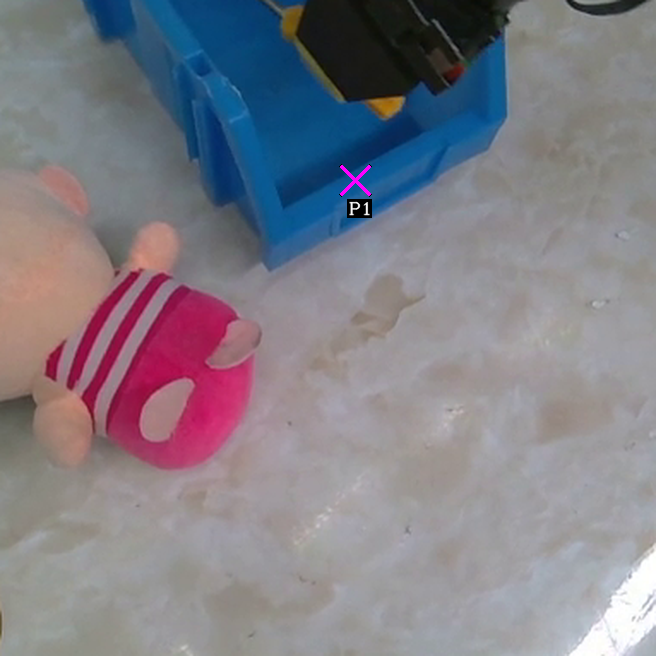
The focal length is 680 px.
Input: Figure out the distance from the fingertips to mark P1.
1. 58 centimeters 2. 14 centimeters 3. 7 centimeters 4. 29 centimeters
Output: 4. 29 centimeters
